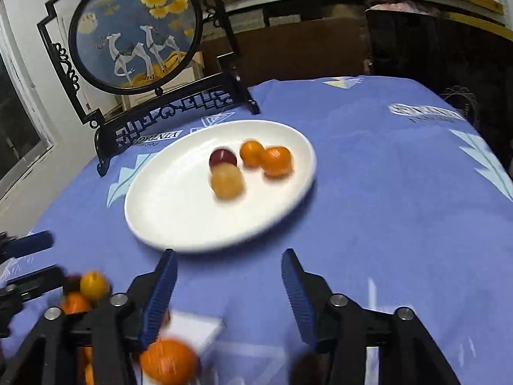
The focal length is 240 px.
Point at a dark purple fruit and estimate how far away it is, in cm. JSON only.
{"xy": [219, 156], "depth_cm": 31.0}
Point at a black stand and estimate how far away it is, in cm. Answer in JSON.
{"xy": [221, 90], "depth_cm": 52.6}
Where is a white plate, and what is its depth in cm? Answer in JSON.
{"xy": [171, 207], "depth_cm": 31.8}
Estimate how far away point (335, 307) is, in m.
0.070
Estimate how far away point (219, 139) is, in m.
0.397
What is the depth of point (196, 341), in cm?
17.8
